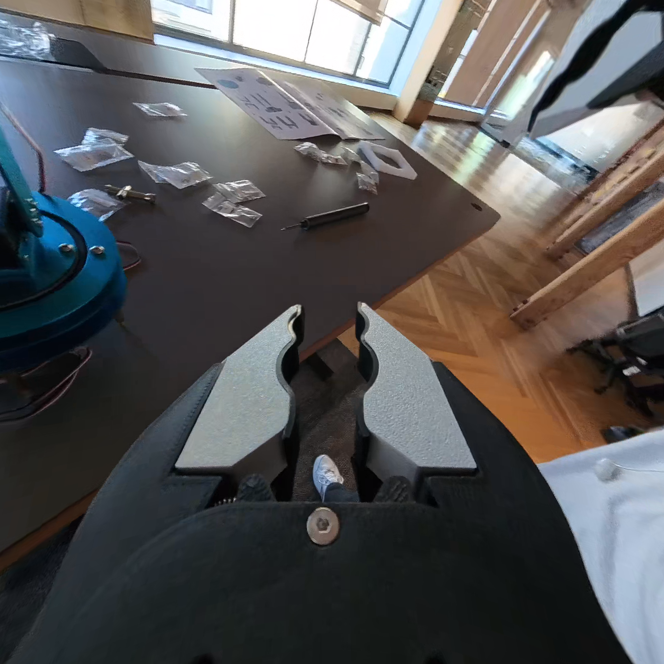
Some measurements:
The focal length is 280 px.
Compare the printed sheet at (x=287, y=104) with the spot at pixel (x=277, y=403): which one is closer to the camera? spot at pixel (x=277, y=403)
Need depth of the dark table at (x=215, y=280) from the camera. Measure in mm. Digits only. 290
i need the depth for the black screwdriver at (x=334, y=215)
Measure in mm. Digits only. 435
